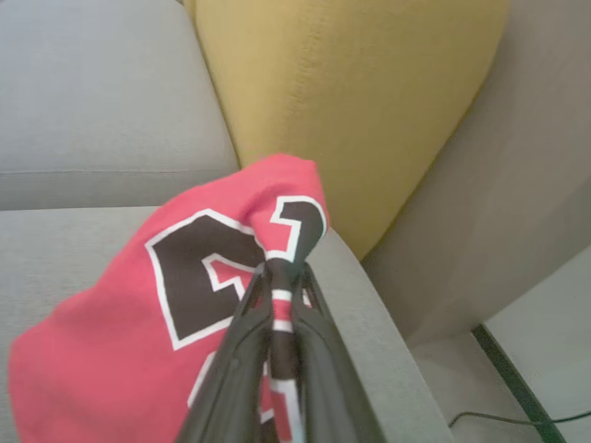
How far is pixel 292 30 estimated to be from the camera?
0.394 m

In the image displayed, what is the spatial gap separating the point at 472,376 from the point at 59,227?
0.784 meters

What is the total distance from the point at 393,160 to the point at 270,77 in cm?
22.2

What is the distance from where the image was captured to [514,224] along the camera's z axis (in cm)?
43.5

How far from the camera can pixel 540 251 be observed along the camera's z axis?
0.476 meters

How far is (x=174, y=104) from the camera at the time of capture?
572mm

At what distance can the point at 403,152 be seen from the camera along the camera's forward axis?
1.564 feet

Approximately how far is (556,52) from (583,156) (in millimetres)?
128

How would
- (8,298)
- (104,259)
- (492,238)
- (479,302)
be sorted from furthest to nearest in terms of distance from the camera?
1. (479,302)
2. (492,238)
3. (104,259)
4. (8,298)

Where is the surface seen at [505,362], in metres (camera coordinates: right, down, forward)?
(0.419, 0.280, 0.593)

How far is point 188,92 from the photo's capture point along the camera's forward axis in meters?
0.622

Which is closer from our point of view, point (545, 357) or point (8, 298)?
point (8, 298)

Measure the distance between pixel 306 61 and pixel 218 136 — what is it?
0.227 metres

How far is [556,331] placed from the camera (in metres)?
0.566

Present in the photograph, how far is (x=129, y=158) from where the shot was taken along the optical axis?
446 millimetres

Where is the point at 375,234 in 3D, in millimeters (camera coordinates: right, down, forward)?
(158, 26, 608)

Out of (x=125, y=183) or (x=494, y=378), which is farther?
(x=494, y=378)

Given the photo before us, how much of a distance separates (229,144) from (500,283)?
21.26 inches

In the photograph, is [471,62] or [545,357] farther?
[545,357]

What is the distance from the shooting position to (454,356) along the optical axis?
66.6cm

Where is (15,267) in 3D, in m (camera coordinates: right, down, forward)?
(-0.250, 0.040, 0.249)

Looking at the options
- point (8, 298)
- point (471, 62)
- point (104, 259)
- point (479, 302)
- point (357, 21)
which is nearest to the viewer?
point (8, 298)

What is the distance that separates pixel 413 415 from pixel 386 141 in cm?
34.9
